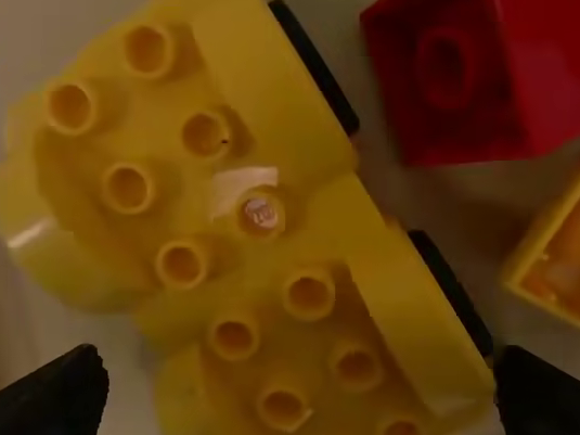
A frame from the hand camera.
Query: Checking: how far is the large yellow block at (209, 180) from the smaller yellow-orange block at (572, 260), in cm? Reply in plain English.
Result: The smaller yellow-orange block at (572, 260) lies at a distance from the large yellow block at (209, 180) of about 6.7 centimetres.
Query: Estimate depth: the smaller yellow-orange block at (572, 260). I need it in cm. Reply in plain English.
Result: The smaller yellow-orange block at (572, 260) has a depth from the camera of 7.6 centimetres.
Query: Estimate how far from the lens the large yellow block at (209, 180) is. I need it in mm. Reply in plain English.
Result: The estimated depth of the large yellow block at (209, 180) from the camera is 69 millimetres.
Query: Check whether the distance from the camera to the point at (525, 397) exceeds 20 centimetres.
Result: no
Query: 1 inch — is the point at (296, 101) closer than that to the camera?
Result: no
